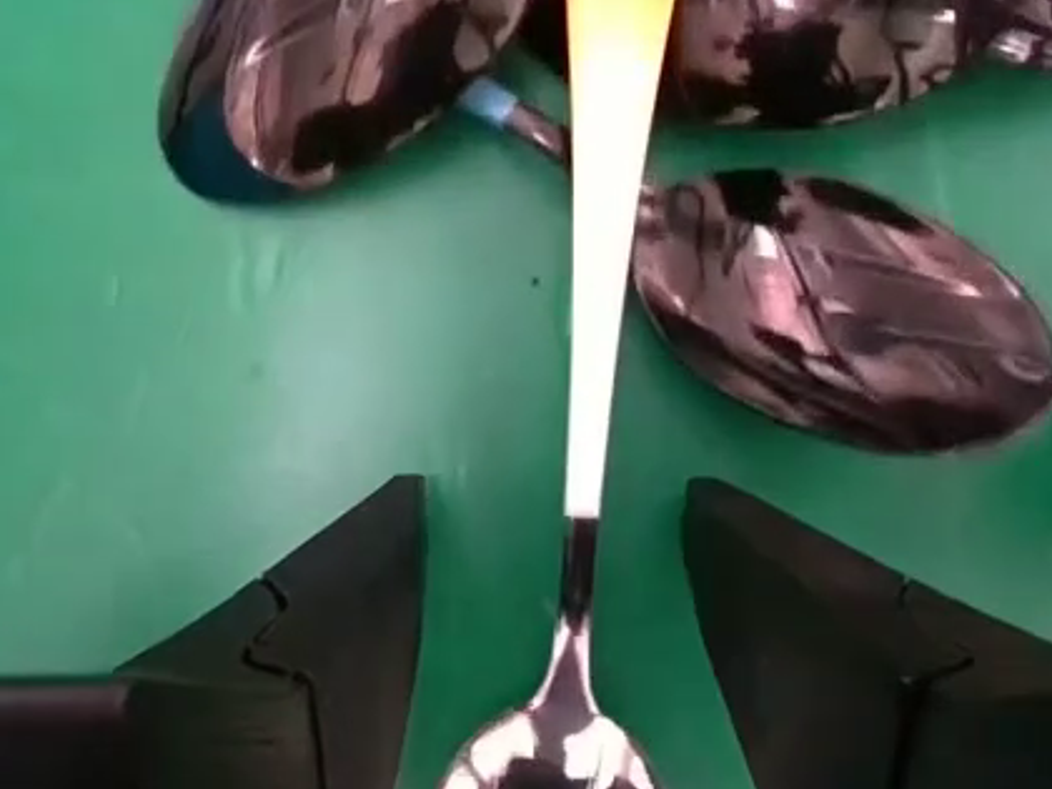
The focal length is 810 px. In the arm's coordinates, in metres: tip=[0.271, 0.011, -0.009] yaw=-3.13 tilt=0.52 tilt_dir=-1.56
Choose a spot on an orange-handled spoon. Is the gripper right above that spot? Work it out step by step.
Orange-handled spoon: pixel (597, 291)
Going straight down, the gripper lands at: (556, 514)
Error right in the image ≈ 0.005 m
Error up in the image ≈ 0.029 m
Image right, in the arm's axes = (cos(yaw), sin(yaw)) = (cos(-3.13), sin(-3.13)) = (-1.000, -0.012)
Image up, in the arm's axes = (-sin(yaw), cos(yaw)) = (0.012, -1.000)
Move = error right · image right + error up · image up = 0.005 · (-1.000, -0.012) + 0.029 · (0.012, -1.000) = (-0.005, -0.029) m
Goal = tip + move = (0.271, 0.011) + (-0.005, -0.029) = (0.266, -0.018) m
Distance to move = √((-0.005)² + (-0.029)²) = 0.029 m
Lined up (within 0.02 m)? 0.029 ≥ 0.02, so no
